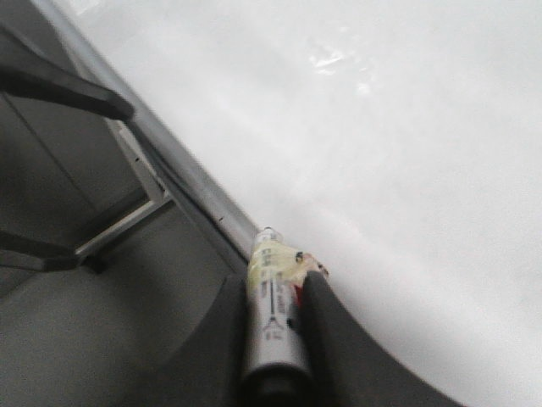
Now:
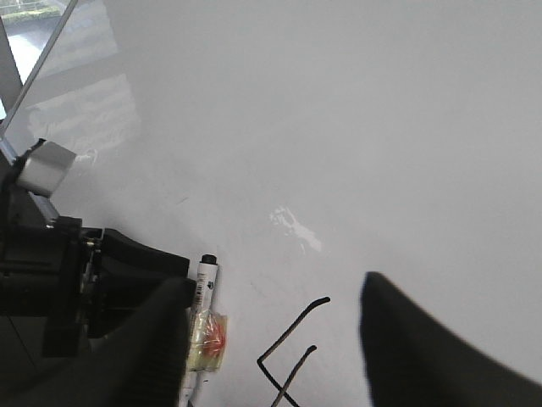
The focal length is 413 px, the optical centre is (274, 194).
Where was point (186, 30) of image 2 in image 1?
out of view
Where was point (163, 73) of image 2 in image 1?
out of view
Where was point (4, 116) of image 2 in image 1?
out of view
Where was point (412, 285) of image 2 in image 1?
out of view
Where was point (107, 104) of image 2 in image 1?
out of view
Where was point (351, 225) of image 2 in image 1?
out of view
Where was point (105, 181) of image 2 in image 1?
out of view
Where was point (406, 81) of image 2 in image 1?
out of view
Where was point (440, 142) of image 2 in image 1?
out of view
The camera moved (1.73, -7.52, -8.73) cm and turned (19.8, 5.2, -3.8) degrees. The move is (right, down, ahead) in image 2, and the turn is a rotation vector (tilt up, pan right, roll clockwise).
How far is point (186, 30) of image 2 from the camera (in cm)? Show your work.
Same point in image 1: out of view, so can't triangulate
Depth by eye ~ 49.6 cm
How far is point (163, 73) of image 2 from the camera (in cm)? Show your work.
Same point in image 1: out of view, so can't triangulate
Depth by eye ~ 50.3 cm
